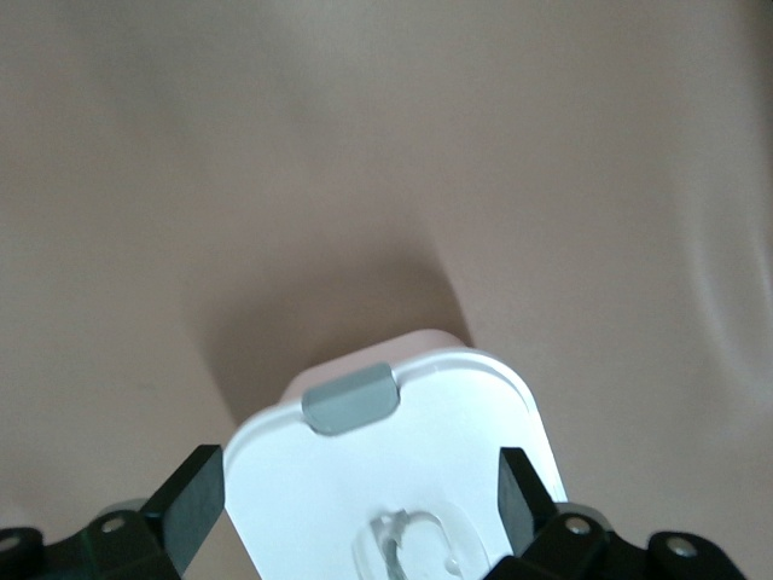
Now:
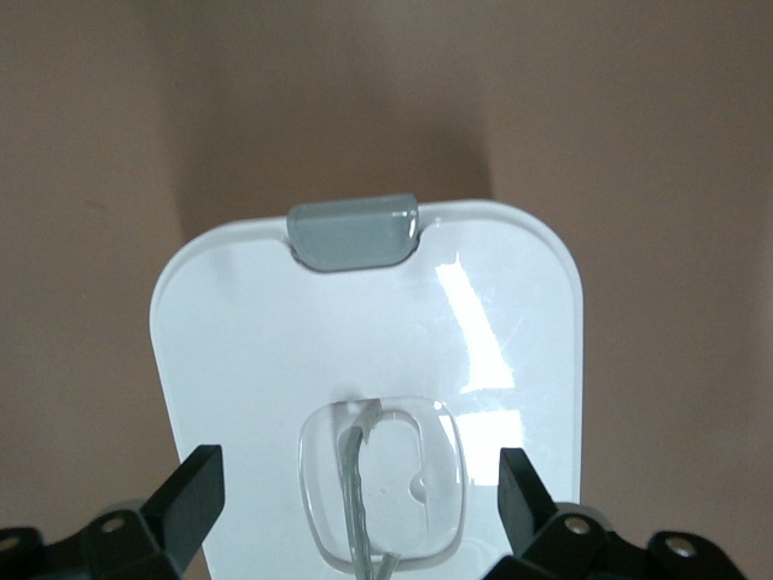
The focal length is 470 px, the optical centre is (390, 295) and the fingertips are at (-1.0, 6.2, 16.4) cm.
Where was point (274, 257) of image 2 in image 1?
[299, 434]
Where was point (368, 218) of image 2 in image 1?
[359, 391]
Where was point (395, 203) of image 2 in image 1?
[375, 374]
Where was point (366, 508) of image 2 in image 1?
out of view
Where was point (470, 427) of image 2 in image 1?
[477, 512]
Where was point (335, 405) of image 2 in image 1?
[371, 523]
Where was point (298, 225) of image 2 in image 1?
[311, 408]
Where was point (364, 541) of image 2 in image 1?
out of view
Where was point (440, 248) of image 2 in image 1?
[416, 397]
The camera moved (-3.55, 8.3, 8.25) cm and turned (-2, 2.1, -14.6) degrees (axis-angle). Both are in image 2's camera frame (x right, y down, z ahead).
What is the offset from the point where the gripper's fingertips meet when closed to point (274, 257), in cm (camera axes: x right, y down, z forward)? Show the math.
Match in image 1: (299, 434)
Lens distortion: small
With the camera's turn undone = (299, 434) rotated by (2, -2.1, 14.6) degrees = (252, 388)
Disparity in y = 388 - 257 = 131 px
Pixels from centre = 388 - 295 = 93 px
Depth = (focal length * move down - pixels from centre * move ahead) / disparity = (470 * 8.3 - 93 * 8.25) / 131 = (3901 - 767.25) / 131 = 3133.75 / 131 = 23.9 cm
Right of the camera = (x - centre x) * depth / focal length = (274 - 390) * 23.9 / 470 = -5.9 cm
Down from the camera = (y - centre y) * depth / focal length = (257 - 295) * 23.9 / 470 = -1.9 cm
Offset = (right, down, depth) - fingertips = (-5.9, -1.9, 23.9) - (-1.0, 6.2, 16.4) = (-4.9, -8.1, 7.5) cm
Would closing now pinch that exact spot? no
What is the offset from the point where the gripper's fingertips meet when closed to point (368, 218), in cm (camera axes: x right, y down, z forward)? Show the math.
Match in image 1: (359, 391)
Lens distortion: small
With the camera's turn undone = (359, 391) rotated by (2, -2.1, 14.6) degrees = (321, 362)
Disparity in y = 362 - 218 = 144 px
Pixels from centre = 362 - 295 = 67 px
Depth = (focal length * move down - pixels from centre * move ahead) / disparity = (470 * 8.3 - 67 * 8.25) / 144 = (3901 - 552.75) / 144 = 3348.25 / 144 = 23.3 cm
Right of the camera = (x - centre x) * depth / focal length = (368 - 390) * 23.3 / 470 = -1.1 cm
Down from the camera = (y - centre y) * depth / focal length = (218 - 295) * 23.3 / 470 = -3.8 cm
Offset = (right, down, depth) - fingertips = (-1.1, -3.8, 23.3) - (-1.0, 6.2, 16.4) = (-0.1, -10.0, 6.9) cm
Would closing now pinch that exact spot? no
